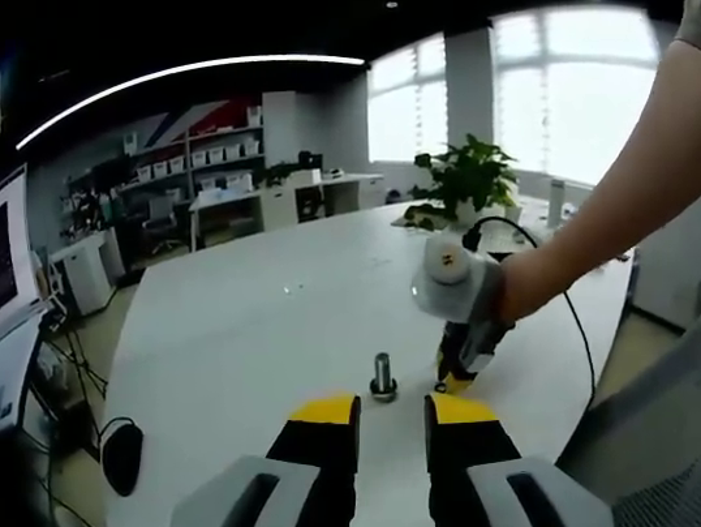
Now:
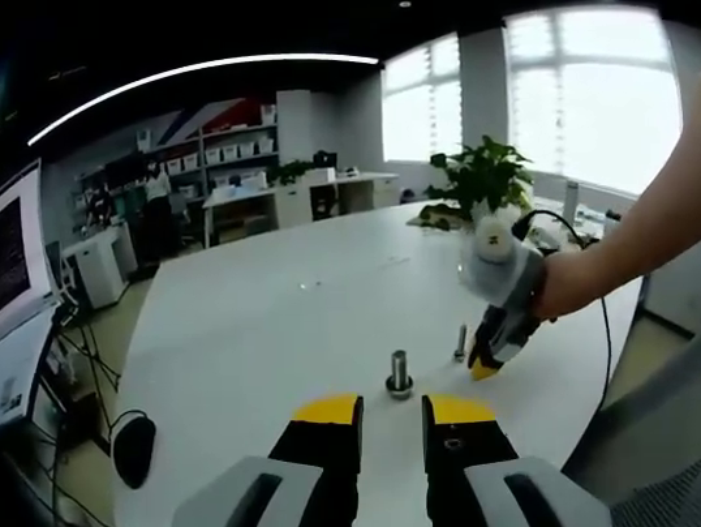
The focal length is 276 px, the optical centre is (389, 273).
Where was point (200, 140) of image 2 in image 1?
[186, 142]
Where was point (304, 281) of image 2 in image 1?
[287, 284]
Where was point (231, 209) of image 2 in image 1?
[217, 212]
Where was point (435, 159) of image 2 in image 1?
[420, 159]
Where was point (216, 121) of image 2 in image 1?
[202, 124]
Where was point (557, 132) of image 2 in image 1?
[542, 131]
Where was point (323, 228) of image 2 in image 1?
[308, 230]
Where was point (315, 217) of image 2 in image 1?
[301, 219]
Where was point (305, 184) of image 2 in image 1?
[290, 186]
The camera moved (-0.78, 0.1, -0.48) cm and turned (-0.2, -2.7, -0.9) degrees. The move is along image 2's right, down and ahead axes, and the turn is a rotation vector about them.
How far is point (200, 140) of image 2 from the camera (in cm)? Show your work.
Same point in image 1: (186, 142)
Lens distortion: too large to triangulate
Depth ≈ 377.9 cm
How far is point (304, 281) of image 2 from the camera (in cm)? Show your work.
Same point in image 1: (287, 284)
Lens distortion: small
Corrected for the turn = (287, 284) rotated by (0.2, 2.7, 0.9) degrees = (301, 281)
Parallax in x = 301 - 304 = -3 px, too small to triangulate
Depth ≈ 65.9 cm
